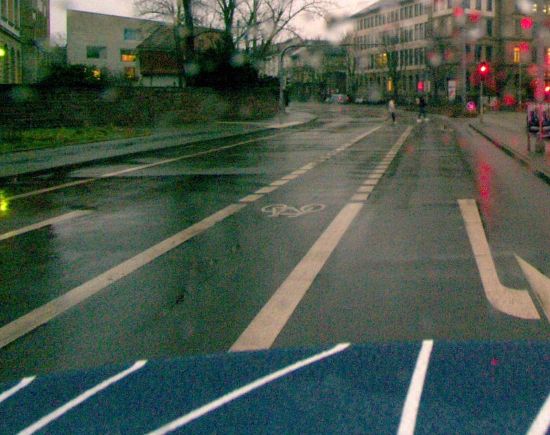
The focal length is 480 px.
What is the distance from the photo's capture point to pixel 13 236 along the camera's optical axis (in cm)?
782

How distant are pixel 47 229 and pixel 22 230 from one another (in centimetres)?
33

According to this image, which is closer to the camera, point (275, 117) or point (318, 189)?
point (318, 189)

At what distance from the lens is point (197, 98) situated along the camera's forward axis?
109 feet

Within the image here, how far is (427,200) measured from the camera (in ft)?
25.2

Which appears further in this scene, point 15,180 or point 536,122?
point 15,180

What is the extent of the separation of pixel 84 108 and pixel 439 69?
1964 inches

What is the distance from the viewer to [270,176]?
1147 cm

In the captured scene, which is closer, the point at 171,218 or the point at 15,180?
the point at 171,218

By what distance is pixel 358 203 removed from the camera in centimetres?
791

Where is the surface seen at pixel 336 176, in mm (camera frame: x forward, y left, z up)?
(10744, -1386, 818)

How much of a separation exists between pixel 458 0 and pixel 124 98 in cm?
5752

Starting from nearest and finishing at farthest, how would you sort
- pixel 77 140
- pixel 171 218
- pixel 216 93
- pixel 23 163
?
pixel 171 218, pixel 23 163, pixel 77 140, pixel 216 93

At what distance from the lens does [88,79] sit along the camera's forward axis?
28437 millimetres

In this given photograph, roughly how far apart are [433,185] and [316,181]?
2630mm

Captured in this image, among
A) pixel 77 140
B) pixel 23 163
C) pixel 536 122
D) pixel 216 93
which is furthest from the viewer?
pixel 216 93

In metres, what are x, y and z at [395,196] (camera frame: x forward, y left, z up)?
(8.12, -2.04, 0.26)

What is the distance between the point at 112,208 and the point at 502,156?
8973mm

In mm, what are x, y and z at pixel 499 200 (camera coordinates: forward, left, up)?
(7113, -3504, 139)

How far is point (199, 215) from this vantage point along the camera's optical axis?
821 centimetres

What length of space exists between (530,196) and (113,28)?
89224 millimetres

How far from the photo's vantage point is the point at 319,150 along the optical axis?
636 inches

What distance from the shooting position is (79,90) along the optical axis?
2841 cm
